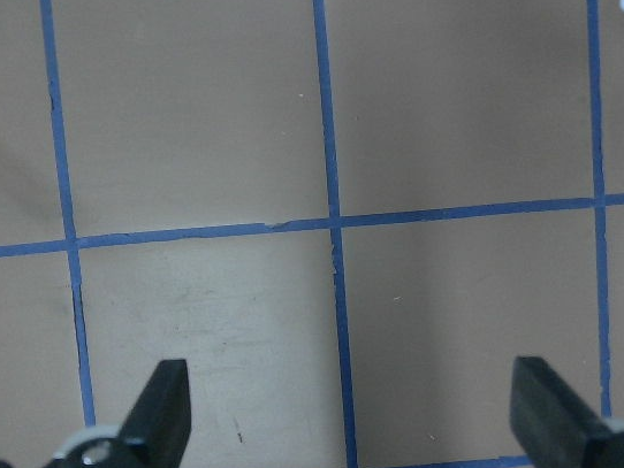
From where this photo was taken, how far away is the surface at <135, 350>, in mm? 490
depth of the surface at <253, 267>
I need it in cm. 49
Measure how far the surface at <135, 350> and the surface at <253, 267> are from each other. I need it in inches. 5
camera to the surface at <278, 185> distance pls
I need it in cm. 48
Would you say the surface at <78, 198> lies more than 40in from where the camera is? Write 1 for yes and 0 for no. 0
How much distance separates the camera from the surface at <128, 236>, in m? 0.48
